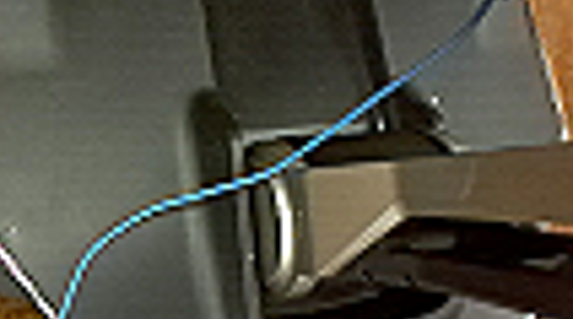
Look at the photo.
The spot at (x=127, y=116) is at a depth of 39.0 centimetres.
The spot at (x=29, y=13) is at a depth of 37.5 centimetres.
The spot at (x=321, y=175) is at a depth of 31.3 centimetres.
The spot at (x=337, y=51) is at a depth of 52.6 centimetres.
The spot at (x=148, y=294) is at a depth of 36.6 centimetres.
